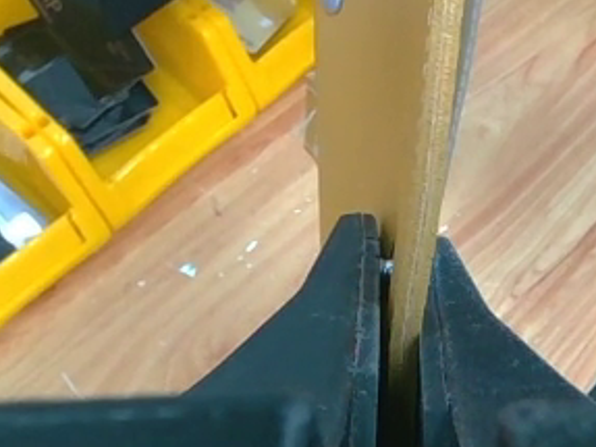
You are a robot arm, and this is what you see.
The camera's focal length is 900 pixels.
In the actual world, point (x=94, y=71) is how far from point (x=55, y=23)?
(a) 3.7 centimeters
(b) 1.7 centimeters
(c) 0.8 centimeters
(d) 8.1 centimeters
(a)
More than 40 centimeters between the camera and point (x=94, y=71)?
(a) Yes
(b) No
(a)
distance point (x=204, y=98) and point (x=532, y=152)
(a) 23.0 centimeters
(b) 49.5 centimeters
(a)
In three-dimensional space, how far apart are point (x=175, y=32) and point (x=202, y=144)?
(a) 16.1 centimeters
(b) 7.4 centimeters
(b)
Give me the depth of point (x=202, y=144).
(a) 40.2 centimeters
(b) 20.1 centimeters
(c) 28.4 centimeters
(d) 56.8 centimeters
(d)
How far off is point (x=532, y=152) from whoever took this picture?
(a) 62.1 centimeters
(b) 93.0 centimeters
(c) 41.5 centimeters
(a)
